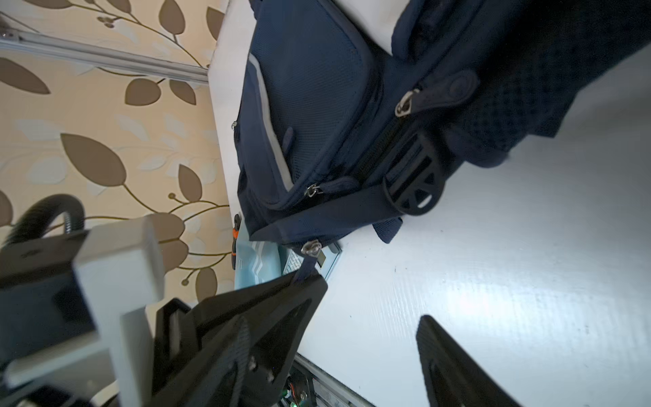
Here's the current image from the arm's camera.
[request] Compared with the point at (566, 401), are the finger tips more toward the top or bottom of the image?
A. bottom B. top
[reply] B. top
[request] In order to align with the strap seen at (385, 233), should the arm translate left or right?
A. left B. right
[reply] B. right
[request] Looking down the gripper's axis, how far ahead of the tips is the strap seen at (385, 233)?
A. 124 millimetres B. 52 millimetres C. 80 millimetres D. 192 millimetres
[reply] A. 124 millimetres
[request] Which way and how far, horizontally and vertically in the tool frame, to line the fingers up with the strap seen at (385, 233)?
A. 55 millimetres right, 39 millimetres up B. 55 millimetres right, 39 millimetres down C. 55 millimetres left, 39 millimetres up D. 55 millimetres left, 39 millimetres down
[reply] B. 55 millimetres right, 39 millimetres down
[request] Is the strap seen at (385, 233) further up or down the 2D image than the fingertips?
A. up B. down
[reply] A. up
